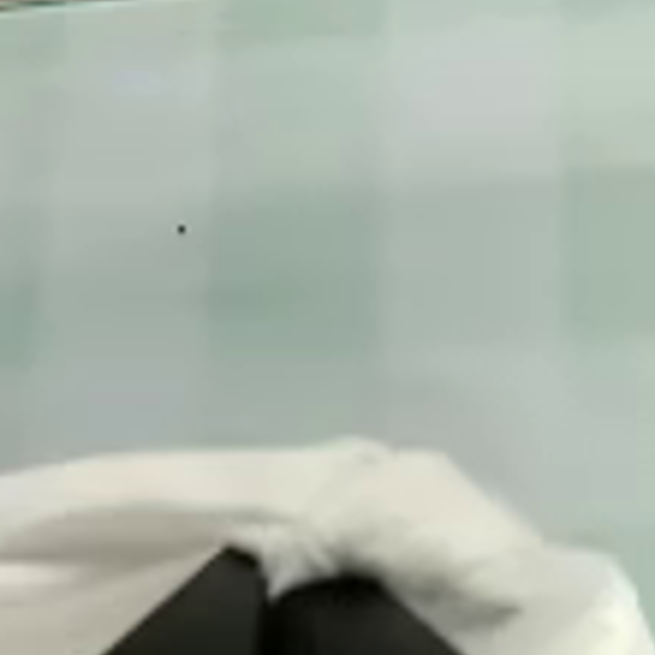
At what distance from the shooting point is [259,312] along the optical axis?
29.8 centimetres

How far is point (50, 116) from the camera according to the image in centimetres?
32.6

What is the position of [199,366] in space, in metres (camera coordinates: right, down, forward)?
(-0.028, 0.008, 0.296)

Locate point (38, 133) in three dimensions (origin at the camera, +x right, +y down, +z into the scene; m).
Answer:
(-0.070, -0.047, 0.325)

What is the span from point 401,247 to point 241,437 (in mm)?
54

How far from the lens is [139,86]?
0.33 meters

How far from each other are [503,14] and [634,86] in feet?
0.12

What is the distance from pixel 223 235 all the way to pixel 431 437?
6.8 cm

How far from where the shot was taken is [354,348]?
29.1cm

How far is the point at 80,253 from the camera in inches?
12.21

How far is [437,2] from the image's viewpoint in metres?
0.32

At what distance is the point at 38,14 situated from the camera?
337mm

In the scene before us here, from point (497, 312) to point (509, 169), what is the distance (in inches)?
1.35

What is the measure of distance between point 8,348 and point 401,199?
94mm

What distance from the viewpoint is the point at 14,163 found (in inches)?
12.71

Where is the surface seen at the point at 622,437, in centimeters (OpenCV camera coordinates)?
(5.8, 2.2, 27.3)

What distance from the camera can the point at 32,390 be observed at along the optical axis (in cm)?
30.0

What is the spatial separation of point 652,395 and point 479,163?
65 mm
